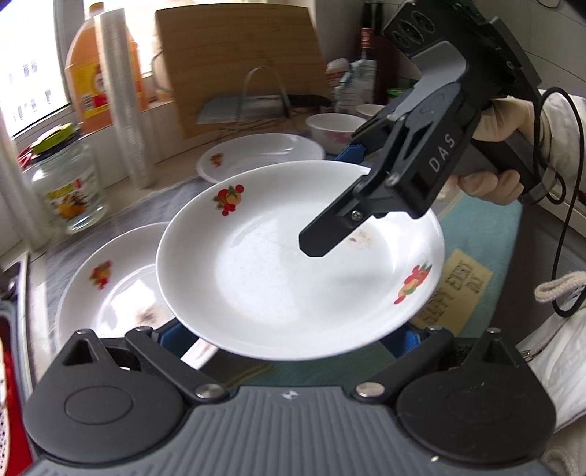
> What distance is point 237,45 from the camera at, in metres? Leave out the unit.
0.395
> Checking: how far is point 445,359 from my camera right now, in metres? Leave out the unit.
0.083
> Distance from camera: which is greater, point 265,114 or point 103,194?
point 265,114
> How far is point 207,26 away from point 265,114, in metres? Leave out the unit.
0.210
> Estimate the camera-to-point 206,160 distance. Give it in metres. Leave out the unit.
0.386
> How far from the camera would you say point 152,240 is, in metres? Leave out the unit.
0.259
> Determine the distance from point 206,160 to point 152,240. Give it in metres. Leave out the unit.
0.178
